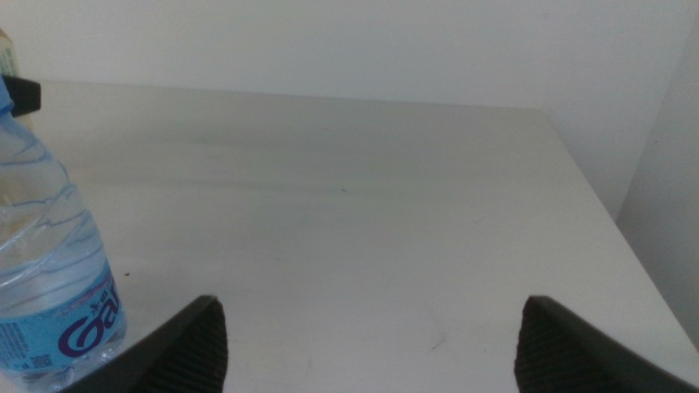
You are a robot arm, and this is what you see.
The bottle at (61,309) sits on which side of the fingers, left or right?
left
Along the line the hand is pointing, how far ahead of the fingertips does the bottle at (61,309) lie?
~94 mm
